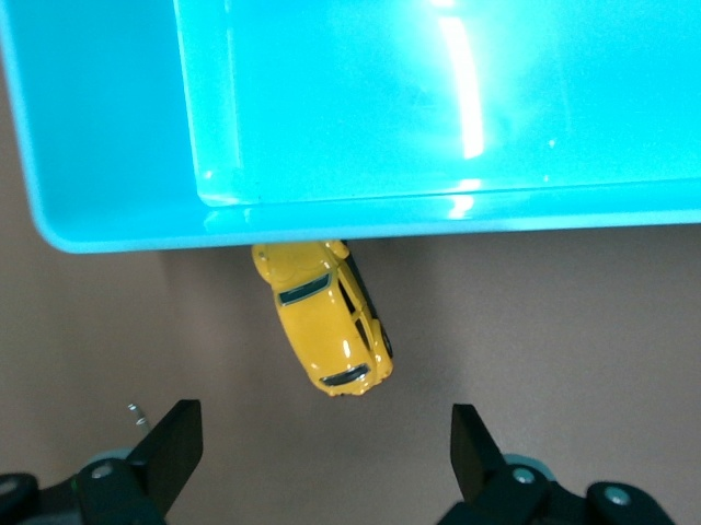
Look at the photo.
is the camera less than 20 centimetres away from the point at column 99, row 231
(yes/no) Yes.
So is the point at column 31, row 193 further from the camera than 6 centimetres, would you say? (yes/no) Yes.
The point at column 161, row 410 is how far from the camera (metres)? Roughly 0.270 metres from the viewpoint.
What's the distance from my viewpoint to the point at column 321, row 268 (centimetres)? I'd say 21.9 centimetres.
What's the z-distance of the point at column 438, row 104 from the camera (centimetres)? Approximately 21.8 centimetres.
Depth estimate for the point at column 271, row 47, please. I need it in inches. Approximately 8.7 inches.
